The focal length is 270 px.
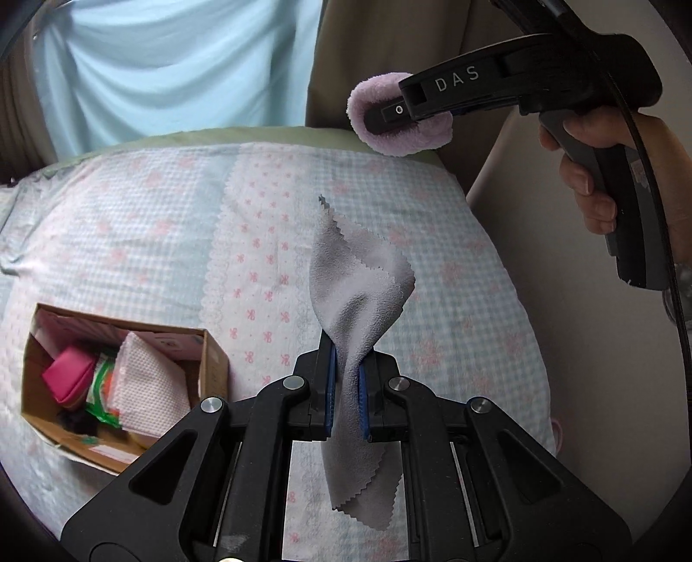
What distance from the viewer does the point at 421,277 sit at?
1.391 feet

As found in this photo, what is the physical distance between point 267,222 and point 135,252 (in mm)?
261

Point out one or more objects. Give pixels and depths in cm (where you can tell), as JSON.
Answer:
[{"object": "cardboard box", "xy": [213, 363], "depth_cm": 24.9}, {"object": "grey cloth", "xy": [361, 277]}, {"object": "bed", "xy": [150, 225], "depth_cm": 40.8}]

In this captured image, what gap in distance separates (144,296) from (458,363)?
1.631 feet

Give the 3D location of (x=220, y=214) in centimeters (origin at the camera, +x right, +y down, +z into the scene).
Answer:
(-23.0, -9.8, 44.3)

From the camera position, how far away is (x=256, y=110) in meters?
0.747

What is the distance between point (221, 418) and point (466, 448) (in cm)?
7.5

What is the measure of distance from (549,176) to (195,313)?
0.737 meters

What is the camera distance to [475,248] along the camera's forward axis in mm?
474

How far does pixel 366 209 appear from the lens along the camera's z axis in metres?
0.492

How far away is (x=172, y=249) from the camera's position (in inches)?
15.35

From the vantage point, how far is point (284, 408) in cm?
6.9

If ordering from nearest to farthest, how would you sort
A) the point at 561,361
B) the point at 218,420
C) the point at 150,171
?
the point at 218,420 → the point at 561,361 → the point at 150,171

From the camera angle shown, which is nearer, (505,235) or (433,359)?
(433,359)

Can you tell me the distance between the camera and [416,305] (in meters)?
0.395

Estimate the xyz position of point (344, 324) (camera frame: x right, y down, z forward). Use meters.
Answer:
(-0.001, 0.023, 0.108)

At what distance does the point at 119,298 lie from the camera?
322 mm

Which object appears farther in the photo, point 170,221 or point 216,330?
point 170,221
